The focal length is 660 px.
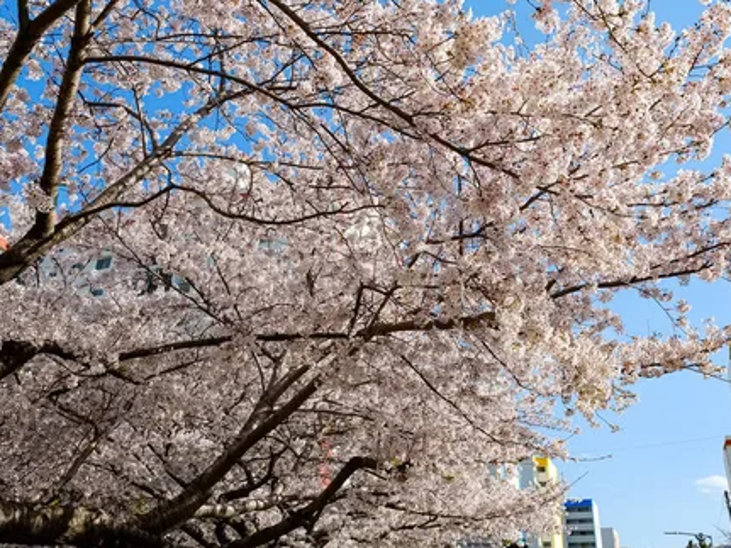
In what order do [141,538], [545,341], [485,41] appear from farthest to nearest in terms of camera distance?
[141,538] > [545,341] > [485,41]

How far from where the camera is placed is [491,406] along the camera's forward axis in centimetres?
606

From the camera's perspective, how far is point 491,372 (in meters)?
5.36

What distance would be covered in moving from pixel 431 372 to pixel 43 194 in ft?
11.4

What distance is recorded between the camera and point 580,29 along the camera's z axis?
4.03 m

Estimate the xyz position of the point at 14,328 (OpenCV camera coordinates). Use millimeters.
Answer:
(-3845, 594, 7194)

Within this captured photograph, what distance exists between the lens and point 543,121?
342 centimetres

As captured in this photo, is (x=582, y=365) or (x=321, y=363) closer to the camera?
(x=582, y=365)

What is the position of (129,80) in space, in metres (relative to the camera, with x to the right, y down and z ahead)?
(-1.80, -1.48, 4.97)

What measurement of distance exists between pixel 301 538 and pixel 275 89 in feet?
19.3

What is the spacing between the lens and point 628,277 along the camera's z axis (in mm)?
4673

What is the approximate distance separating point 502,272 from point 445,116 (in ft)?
3.99

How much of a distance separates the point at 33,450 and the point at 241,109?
4.11 meters

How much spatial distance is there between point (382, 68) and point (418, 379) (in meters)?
2.90

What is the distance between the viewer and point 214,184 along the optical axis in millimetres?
6595

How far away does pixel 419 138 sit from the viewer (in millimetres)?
3274

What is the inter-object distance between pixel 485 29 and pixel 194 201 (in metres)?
4.22

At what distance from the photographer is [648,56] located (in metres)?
3.03

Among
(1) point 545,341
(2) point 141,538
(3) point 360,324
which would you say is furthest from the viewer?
(3) point 360,324

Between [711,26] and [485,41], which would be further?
[711,26]

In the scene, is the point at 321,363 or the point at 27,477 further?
the point at 27,477

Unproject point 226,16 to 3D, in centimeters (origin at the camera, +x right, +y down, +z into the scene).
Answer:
(-91, -169, 425)

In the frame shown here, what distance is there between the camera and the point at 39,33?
9.43 feet
